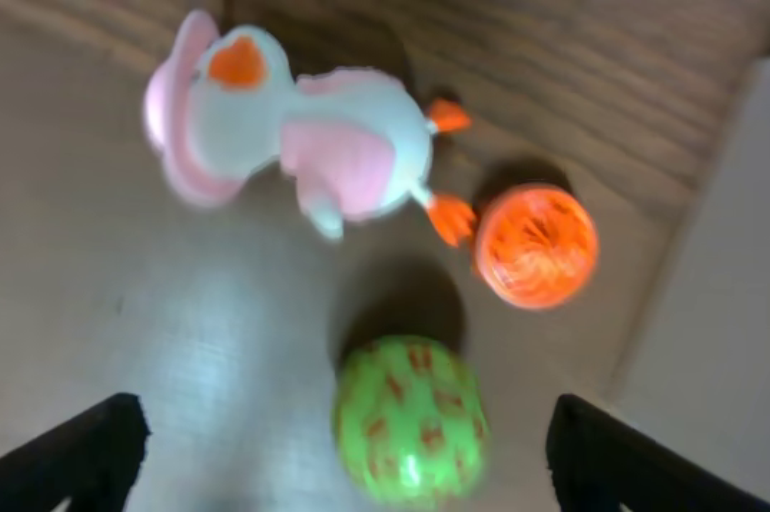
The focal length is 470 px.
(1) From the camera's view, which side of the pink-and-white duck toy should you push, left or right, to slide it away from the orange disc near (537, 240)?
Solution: right
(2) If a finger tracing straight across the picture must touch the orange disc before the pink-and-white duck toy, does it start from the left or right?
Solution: right
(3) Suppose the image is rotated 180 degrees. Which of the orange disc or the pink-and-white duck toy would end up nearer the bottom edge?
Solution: the pink-and-white duck toy
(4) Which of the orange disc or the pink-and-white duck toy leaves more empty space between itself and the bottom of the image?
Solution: the pink-and-white duck toy
